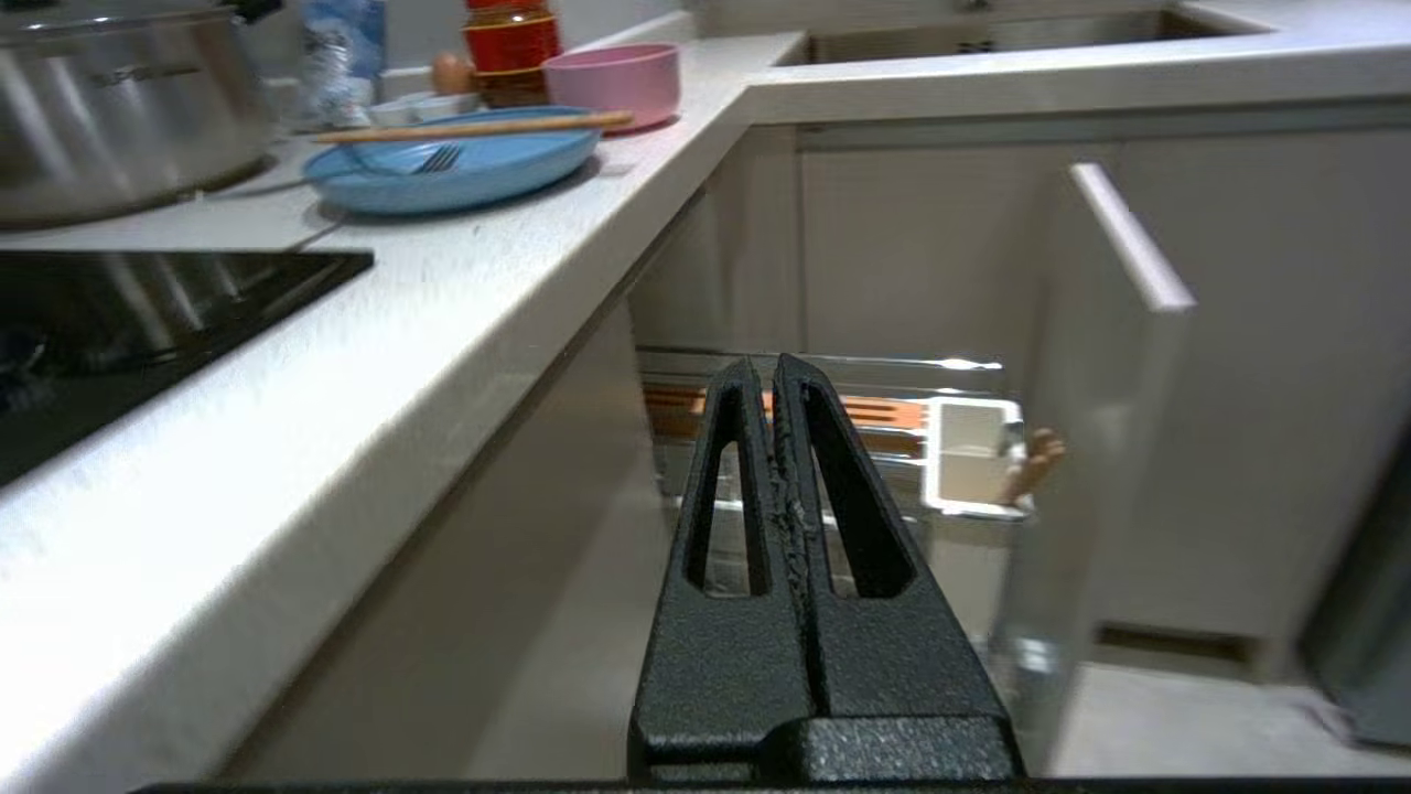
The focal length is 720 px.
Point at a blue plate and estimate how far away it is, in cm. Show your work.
Position in the image: (359, 174)
Opposite edges: (313, 183), (579, 167)
Apparent size = √((579 - 313)² + (183 - 167)²) = 266 px
Real size ≈ 15.8 cm
Distance = focal length · real size / apparent size = 720 · 15.8 / 266 = 42.8 cm
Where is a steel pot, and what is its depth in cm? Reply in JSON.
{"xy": [135, 108], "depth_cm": 49.7}
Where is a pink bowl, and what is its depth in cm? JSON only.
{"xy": [620, 78], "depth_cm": 55.6}
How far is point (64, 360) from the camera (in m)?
0.29
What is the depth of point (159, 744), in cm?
16.8
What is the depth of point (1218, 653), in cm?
101.7
